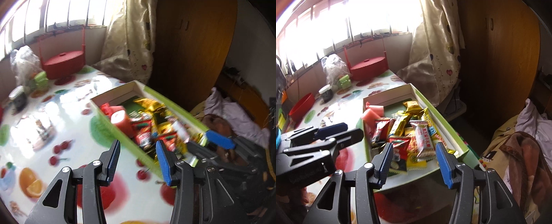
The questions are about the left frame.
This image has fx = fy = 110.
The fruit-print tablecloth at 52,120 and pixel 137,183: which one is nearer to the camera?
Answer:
Pixel 137,183.
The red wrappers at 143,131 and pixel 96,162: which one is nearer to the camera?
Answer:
Pixel 96,162.
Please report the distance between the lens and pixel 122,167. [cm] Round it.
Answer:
16 centimetres.
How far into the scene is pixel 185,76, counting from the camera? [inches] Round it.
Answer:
31 inches.
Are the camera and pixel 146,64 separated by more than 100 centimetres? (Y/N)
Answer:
N.
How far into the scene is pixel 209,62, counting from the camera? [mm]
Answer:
607 millimetres.
